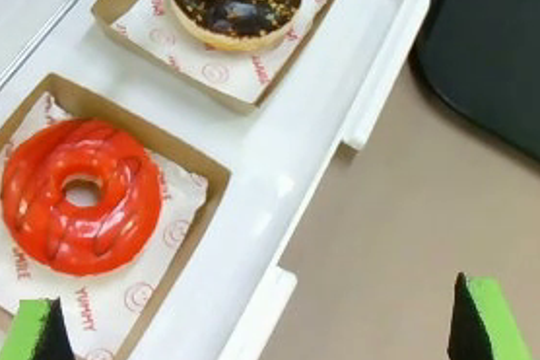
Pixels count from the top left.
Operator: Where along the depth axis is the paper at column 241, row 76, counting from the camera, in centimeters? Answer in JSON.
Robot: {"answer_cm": 47.7}
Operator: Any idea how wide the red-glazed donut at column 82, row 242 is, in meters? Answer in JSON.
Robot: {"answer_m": 0.090}
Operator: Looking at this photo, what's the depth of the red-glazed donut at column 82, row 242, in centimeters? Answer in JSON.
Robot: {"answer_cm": 36.8}
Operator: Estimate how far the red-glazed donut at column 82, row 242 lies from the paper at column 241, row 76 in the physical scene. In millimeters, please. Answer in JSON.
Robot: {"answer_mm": 168}
